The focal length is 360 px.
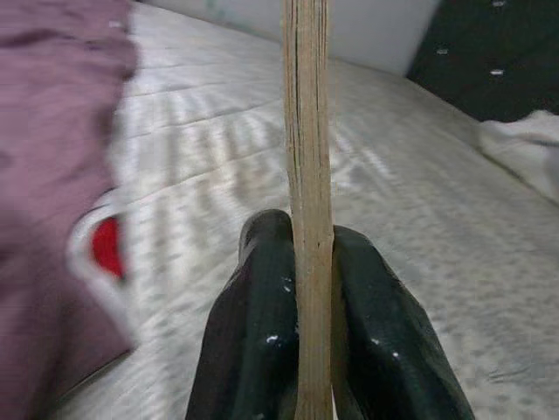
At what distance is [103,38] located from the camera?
58.1 cm

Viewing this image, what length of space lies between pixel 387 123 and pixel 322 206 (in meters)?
0.753

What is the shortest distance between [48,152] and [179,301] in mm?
157

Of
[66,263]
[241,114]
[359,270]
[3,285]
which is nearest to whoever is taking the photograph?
[359,270]

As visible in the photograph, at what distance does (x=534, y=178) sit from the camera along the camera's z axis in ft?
2.501

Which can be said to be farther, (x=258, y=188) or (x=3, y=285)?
(x=258, y=188)

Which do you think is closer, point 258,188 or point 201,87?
point 258,188

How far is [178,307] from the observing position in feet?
0.747

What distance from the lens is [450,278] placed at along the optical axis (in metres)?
0.344

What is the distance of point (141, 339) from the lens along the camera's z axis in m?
0.202

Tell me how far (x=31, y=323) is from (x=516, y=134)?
0.935 meters

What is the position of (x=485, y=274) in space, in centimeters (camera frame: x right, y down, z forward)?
(21.4, 7.0, 36.9)

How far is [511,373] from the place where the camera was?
0.865 ft

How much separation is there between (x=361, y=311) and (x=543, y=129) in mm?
903

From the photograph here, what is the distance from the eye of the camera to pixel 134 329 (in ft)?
0.676

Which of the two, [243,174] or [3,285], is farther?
[243,174]

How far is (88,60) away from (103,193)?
0.317 meters

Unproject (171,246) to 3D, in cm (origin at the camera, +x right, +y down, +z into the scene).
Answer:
(-8.5, 2.9, 27.2)

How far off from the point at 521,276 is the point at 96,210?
0.428 metres

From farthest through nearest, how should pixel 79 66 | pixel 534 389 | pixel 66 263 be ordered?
1. pixel 79 66
2. pixel 534 389
3. pixel 66 263

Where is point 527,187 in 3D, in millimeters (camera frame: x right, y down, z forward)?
(492, -41, 700)

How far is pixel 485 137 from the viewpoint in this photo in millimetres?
861

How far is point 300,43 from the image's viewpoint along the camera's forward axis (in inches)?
2.89
